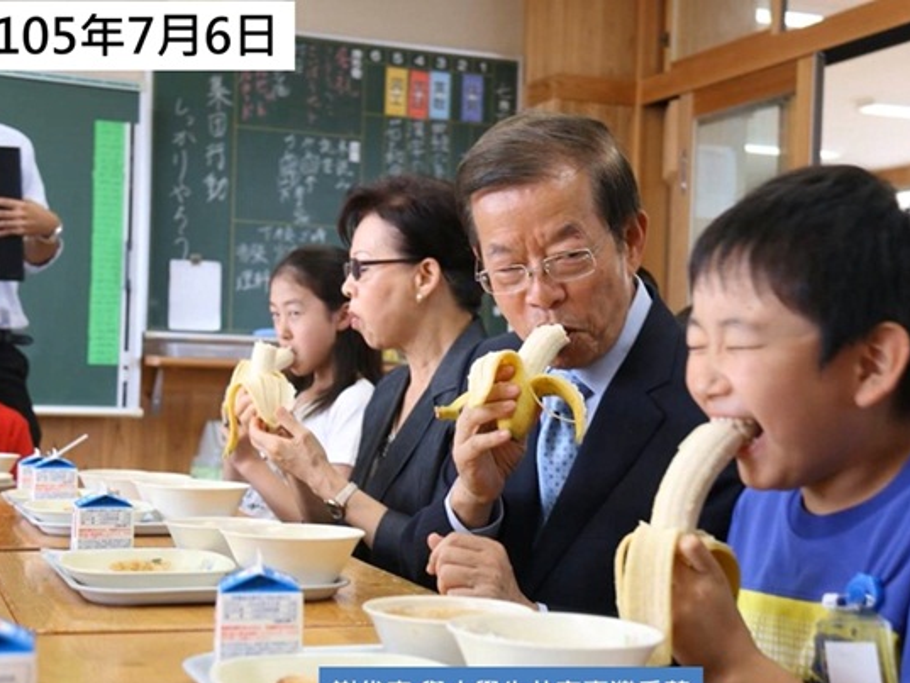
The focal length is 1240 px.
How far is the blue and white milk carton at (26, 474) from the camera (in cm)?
187.9
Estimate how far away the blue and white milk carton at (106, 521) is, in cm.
161.8
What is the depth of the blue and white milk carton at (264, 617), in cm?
109.8
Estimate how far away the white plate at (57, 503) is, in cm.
201.2
